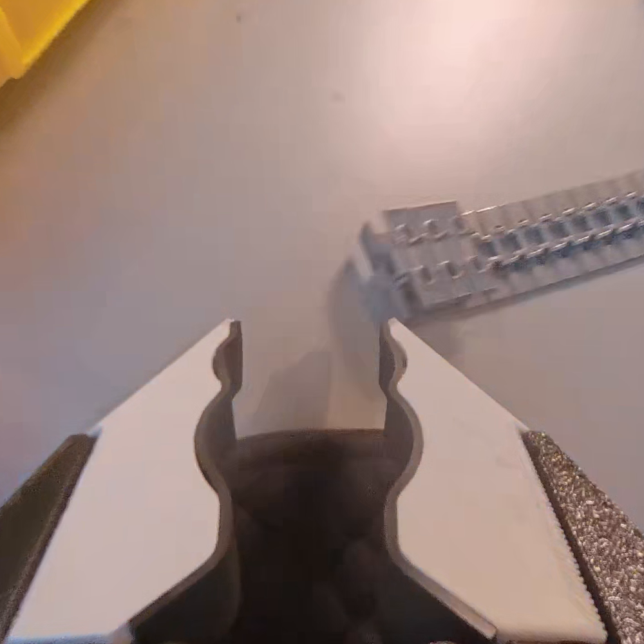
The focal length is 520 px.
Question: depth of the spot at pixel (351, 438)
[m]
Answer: 0.160m.

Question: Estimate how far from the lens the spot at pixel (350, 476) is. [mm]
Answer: 151mm.

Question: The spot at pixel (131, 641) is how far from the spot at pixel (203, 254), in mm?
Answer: 143mm.

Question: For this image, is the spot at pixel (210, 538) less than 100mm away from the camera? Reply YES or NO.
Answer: YES.

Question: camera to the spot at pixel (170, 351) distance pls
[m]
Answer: 0.171m.

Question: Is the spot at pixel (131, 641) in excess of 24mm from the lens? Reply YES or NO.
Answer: YES.

